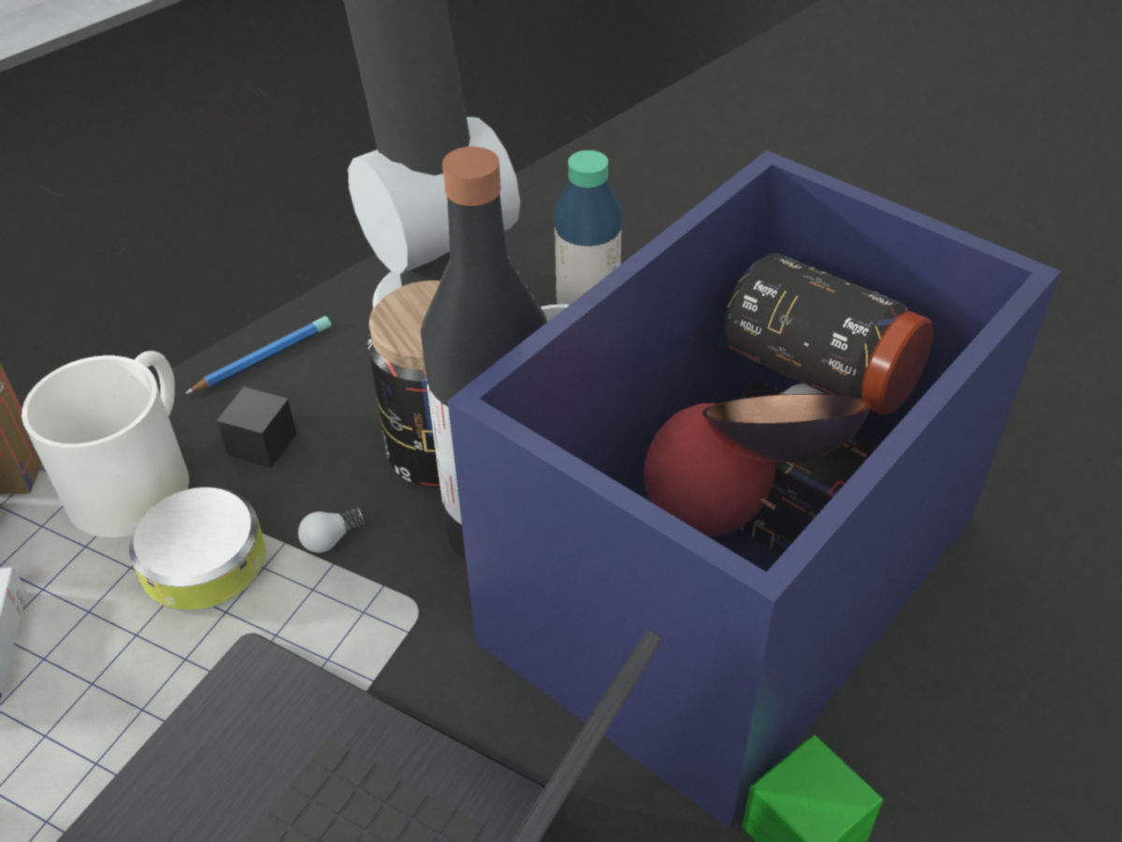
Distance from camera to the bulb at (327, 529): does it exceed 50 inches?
No
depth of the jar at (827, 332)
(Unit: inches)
Depth: 28.1 inches.
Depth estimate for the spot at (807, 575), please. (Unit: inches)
It's roughly 21.6 inches from the lens.
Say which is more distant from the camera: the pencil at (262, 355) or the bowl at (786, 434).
It would be the pencil.
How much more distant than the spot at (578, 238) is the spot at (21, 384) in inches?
Approximately 11.1 inches.
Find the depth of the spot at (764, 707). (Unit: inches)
Roughly 23.8 inches.
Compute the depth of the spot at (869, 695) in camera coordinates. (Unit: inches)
Roughly 29.2 inches from the viewpoint.
